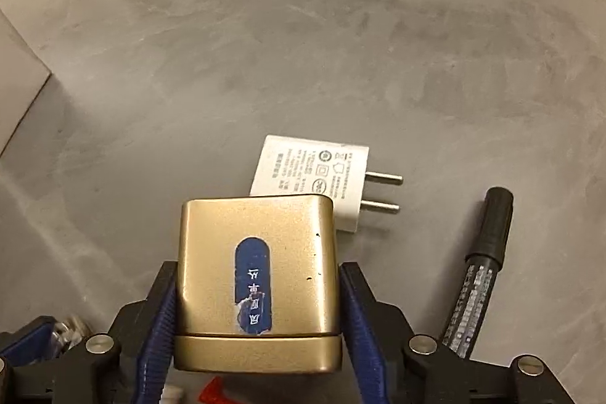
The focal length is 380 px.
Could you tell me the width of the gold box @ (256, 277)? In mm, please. 45 millimetres
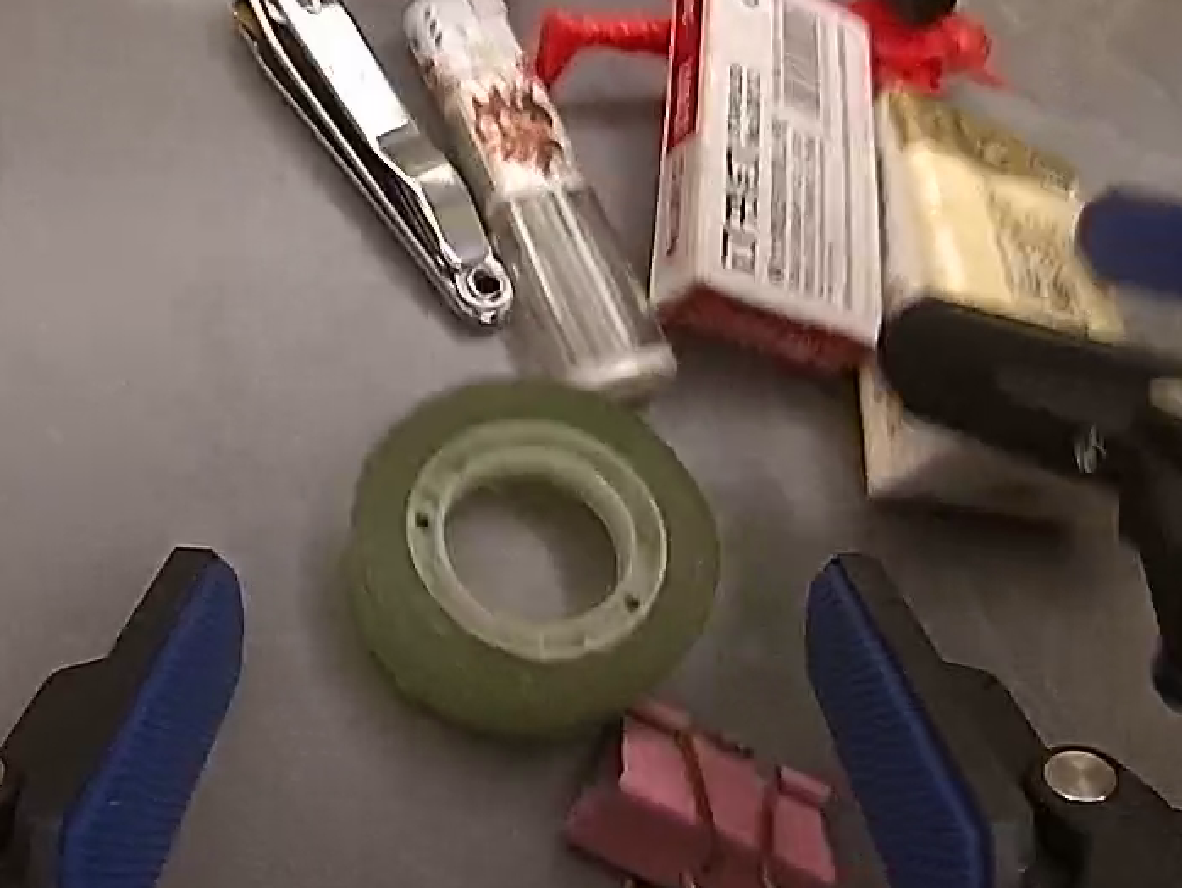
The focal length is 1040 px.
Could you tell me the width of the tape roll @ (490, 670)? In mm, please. 49 millimetres
